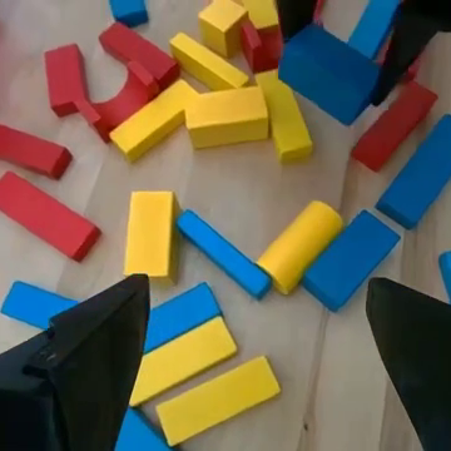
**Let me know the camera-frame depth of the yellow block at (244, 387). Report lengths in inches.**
The camera is 10in from the yellow block at (244, 387).

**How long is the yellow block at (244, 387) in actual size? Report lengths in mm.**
That's around 75mm.

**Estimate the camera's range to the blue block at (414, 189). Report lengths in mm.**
The depth is 284mm.

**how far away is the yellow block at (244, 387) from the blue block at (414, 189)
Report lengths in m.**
~0.18m

